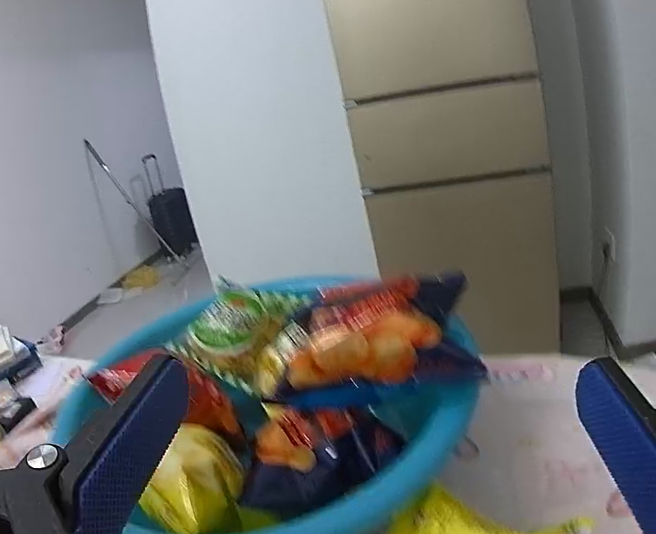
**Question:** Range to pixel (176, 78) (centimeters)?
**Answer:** Roughly 182.4 cm

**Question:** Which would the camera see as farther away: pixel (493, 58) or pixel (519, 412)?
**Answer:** Pixel (493, 58)

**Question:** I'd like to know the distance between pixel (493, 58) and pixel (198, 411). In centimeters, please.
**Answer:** Roughly 105.3 cm

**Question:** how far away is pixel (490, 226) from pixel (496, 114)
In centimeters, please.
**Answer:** Roughly 30.9 cm

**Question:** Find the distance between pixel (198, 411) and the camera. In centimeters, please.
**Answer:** Roughly 37.3 cm

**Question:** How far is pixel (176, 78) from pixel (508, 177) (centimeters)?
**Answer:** Roughly 146.5 cm

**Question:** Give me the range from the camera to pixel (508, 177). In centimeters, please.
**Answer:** Roughly 113.7 cm

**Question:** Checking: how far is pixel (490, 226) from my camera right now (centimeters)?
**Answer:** Roughly 120.7 cm

